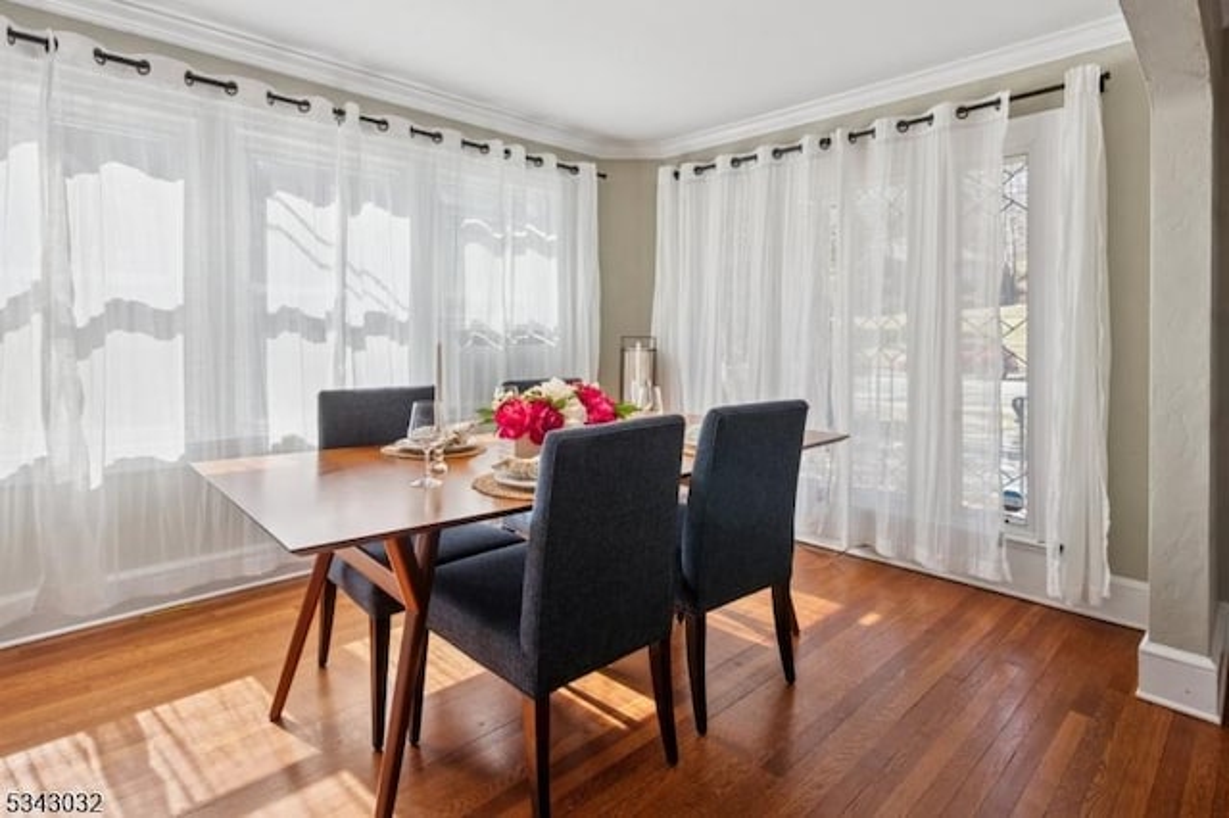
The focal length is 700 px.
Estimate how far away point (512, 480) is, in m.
1.898
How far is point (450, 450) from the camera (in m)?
2.428
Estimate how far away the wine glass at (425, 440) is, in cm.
202.3
